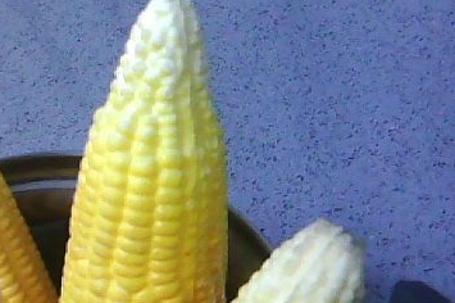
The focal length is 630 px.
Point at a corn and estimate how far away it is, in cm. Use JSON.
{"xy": [144, 270], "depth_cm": 15.7}
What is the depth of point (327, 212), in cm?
34.8
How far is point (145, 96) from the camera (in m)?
0.151
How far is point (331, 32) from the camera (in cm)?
43.7
